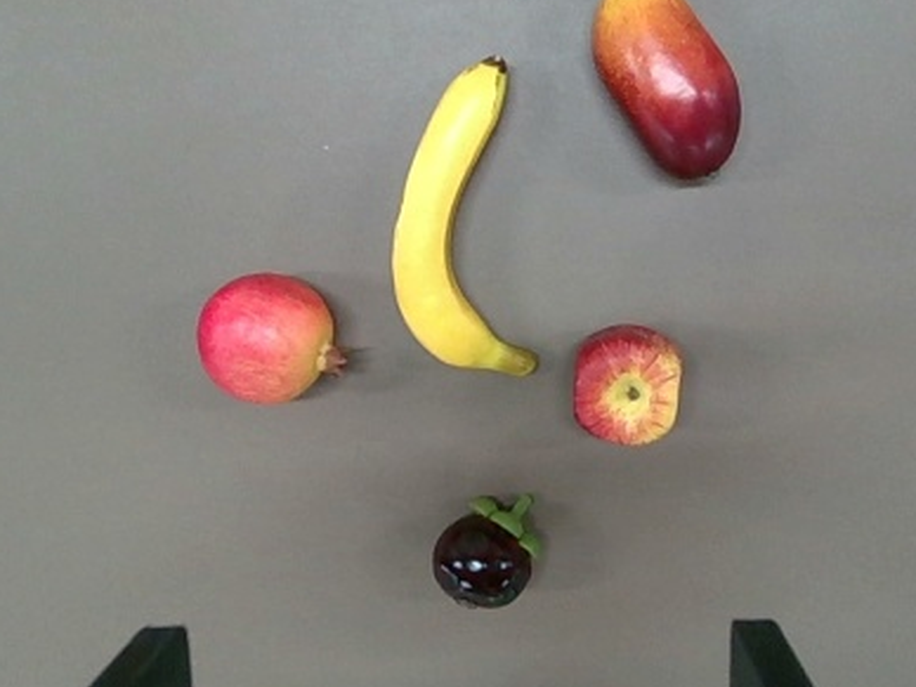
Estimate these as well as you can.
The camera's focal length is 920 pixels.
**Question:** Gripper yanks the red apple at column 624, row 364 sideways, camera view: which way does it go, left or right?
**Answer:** left

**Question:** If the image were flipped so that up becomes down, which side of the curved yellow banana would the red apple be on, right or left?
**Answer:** right

